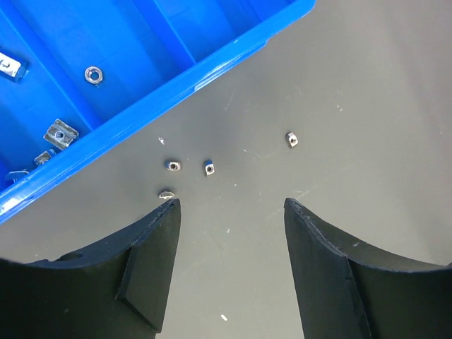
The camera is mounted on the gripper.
(1) What is the depth gap between the gripper fingertips and the blue tray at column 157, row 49, along the approach direction only?
[A] 2.9 inches [B] 5.9 inches
Solution: [B] 5.9 inches
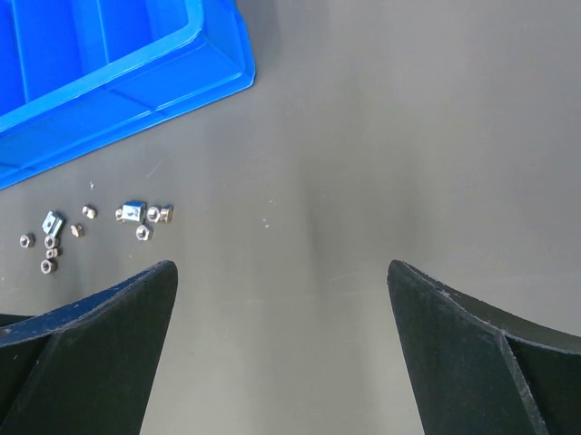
(2) What is the depth gap between the gripper fingertips and the hex nut at column 49, row 265, along the approach direction only?
[A] 4.2 inches [B] 1.4 inches [C] 2.4 inches
Solution: [A] 4.2 inches
